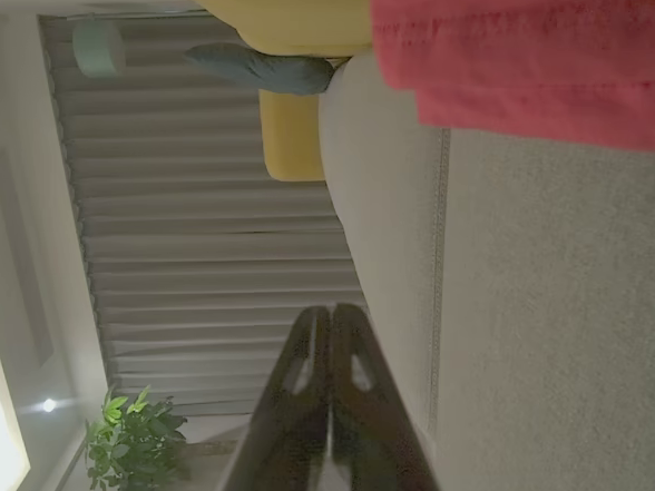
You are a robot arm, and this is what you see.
[request] Roughly how much farther back than the point at x=120, y=443 is the point at x=155, y=226?
[reply] 56 cm
[request] Does the gap between the lens and the point at x=218, y=273 exceed 170 cm? (Y/N)
[reply] Y
[request] Estimate the true distance between the point at x=120, y=443 and the point at x=64, y=416.
[reply] 108 cm
[request] What distance separates the point at x=594, y=383 from the point at x=577, y=121?
[reply] 13 cm
[request] What is the depth value of the point at x=85, y=210?
[reply] 391 cm
[request] Tell me if the point at x=64, y=416 is nearer to the camera than 200 cm. (Y/N)
[reply] N
[request] What depth does the camera see the point at x=594, y=383 at?
[reply] 21 cm
